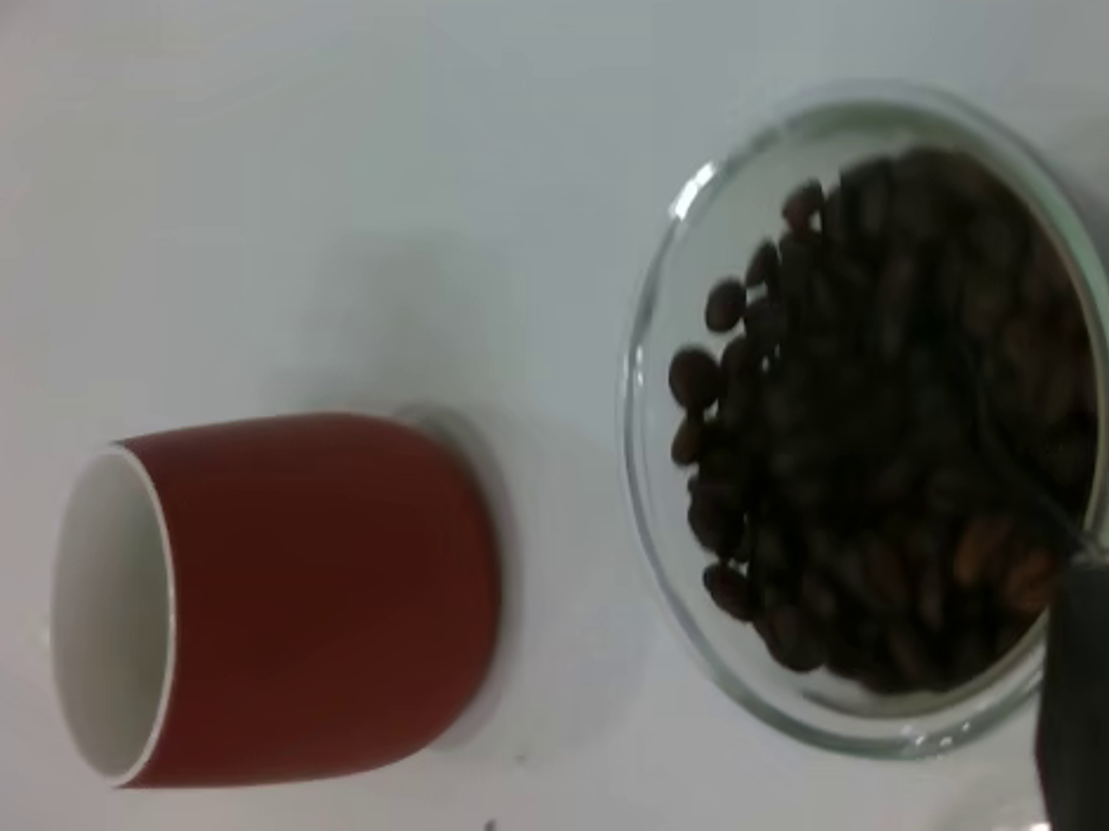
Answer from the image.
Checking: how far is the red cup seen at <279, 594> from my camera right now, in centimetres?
It's 32.5 centimetres away.
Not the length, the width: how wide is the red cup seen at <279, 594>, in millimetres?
111 millimetres
